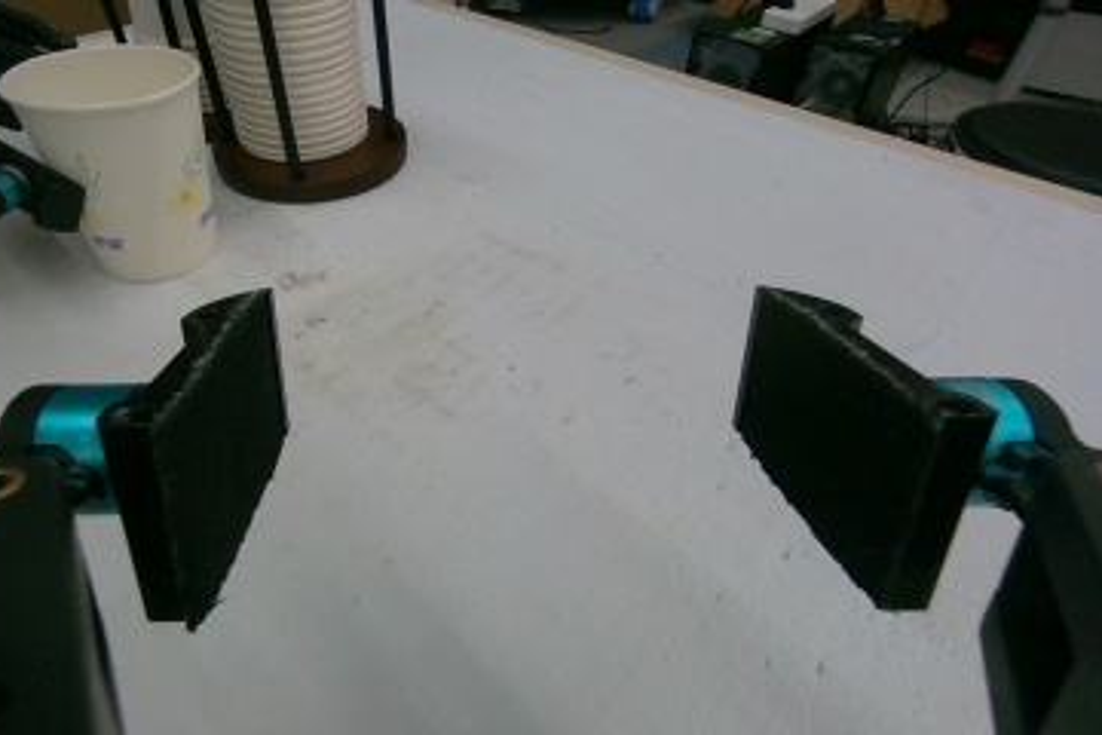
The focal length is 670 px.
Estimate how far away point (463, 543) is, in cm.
19.8
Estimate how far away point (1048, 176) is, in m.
0.841
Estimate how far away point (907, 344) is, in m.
0.265
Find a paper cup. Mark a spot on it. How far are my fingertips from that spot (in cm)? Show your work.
Where the fingertips would meet: at (510, 405), depth ≈ 11.2 cm
Paper cup: at (93, 133), depth ≈ 24.5 cm
Ahead = object depth - fingertip depth = 24.5 - 11.2 = 13.3 cm
Right of the fingertips ≈ -14.4 cm
Down from the fingertips ≈ -9.3 cm
Straight-line distance = √(ahead² + right² + down²) = √(13.3² + (-14.4)² + (-9.3)²) = 21.7 cm
